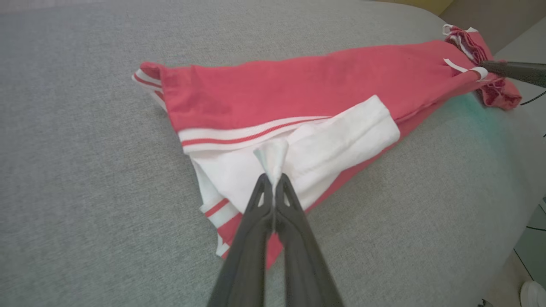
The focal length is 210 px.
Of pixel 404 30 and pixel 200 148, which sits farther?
pixel 404 30

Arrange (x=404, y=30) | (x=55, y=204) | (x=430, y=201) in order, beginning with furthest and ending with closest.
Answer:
1. (x=404, y=30)
2. (x=430, y=201)
3. (x=55, y=204)

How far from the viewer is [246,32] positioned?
0.24 metres

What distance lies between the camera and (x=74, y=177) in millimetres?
133

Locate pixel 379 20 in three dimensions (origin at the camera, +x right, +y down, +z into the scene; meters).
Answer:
(0.188, -0.249, 0.356)

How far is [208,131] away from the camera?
0.475 feet

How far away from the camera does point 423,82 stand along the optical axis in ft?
0.83

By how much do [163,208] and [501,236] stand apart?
372 mm

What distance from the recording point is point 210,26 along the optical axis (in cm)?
23.2

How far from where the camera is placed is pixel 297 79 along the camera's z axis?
194 millimetres

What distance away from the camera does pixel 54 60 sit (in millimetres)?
166

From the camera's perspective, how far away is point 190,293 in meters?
0.13

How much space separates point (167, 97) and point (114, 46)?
11.1 centimetres

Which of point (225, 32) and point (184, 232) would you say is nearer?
point (184, 232)

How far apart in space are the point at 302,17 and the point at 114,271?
34.7 centimetres

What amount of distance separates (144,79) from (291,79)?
11.9 centimetres

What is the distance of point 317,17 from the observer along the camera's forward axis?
0.30 m

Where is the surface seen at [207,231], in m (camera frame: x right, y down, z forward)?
(-0.044, 0.048, 0.143)

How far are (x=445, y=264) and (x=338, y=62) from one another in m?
0.23

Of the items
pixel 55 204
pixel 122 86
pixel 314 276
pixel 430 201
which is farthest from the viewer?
pixel 430 201

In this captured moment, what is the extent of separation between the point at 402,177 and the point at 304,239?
0.19 m

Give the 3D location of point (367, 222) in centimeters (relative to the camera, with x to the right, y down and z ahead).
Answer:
(8.3, 5.3, 18.1)

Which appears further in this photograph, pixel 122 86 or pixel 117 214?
pixel 122 86
